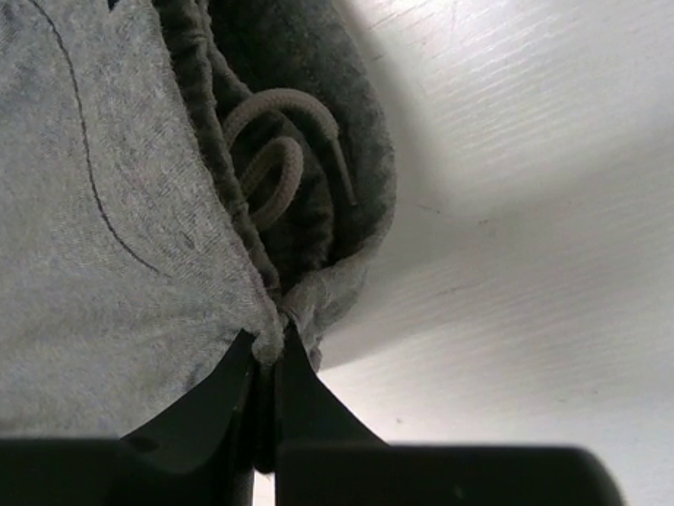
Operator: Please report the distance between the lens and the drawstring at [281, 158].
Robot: 0.165 m
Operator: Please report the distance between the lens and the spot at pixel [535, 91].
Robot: 0.174 m
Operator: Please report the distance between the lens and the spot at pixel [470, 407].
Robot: 0.231 m
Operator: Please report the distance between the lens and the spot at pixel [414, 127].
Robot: 0.188 m
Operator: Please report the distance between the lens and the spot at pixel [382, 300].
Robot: 0.220 m
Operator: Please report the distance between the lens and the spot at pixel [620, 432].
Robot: 0.217 m
